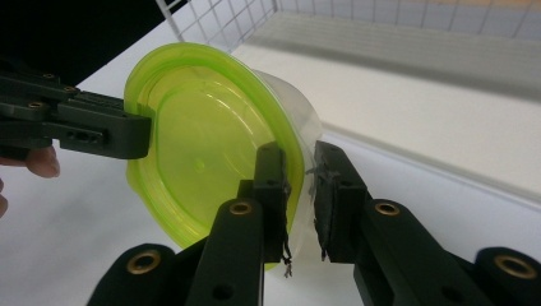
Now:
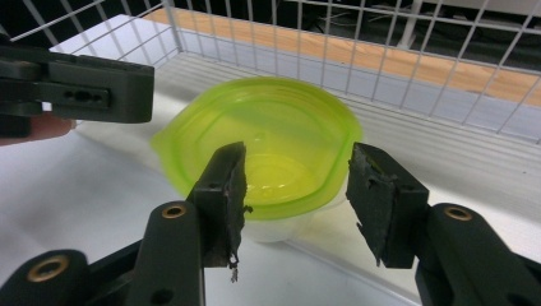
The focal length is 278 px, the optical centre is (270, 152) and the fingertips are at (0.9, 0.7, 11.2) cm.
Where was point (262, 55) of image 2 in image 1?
[359, 3]
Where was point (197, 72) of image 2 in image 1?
[295, 26]
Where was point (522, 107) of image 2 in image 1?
out of view
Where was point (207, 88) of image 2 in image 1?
[306, 40]
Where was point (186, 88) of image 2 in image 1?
[289, 41]
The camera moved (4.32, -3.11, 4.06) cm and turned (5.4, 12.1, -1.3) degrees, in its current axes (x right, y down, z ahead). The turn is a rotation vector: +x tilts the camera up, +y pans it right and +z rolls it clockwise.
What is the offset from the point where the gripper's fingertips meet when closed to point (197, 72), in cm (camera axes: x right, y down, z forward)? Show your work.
Same point in image 1: (295, 26)
Lens distortion: small
Without the rotation = (295, 26) rotated by (-5.4, -12.1, 1.3) degrees = (239, 56)
Shift in x = 239 - 197 = 42 px
Pixels from centre = 239 - 270 = -31 px
Depth = (focal length · move right - pixels from centre · move ahead) / shift = (278 · 4.32 - (-31) · 4.06) / 42 = (1200.96 - (-125.86)) / 42 = 1326.82 / 42 = 31.6 cm
Right of the camera = (x - centre x) · depth / focal length = (197 - 270) · 31.6 / 278 = -8.3 cm
Down from the camera = (y - centre y) · depth / focal length = (72 - 152) · 31.6 / 278 = -9.1 cm
Offset = (right, down, depth) - fingertips = (-8.3, -9.1, 31.6) - (0.9, 0.7, 11.2) = (-9.2, -9.8, 20.4) cm
If I closed now, would that point be between the fingertips? no
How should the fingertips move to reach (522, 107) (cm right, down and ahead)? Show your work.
Same point in image 1: out of view, so can't triangulate
Depth ≈ 24.1 cm
Right of the camera ≈ 22.1 cm
Down from the camera ≈ -3.9 cm
Offset = (right, down, depth) - fingertips = (22.1, -3.9, 24.1) - (0.9, 0.7, 11.2) = (21.2, -4.6, 12.9) cm
If I closed now, would that point be between the fingertips? no
